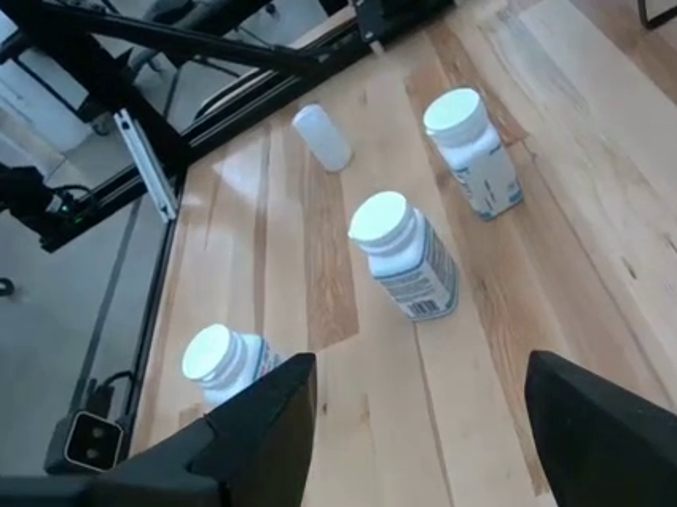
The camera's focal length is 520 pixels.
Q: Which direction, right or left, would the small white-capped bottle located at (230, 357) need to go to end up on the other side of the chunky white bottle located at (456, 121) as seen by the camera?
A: right
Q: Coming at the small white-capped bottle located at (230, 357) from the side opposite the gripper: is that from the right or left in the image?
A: left
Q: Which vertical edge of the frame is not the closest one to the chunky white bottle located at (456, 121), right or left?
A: left
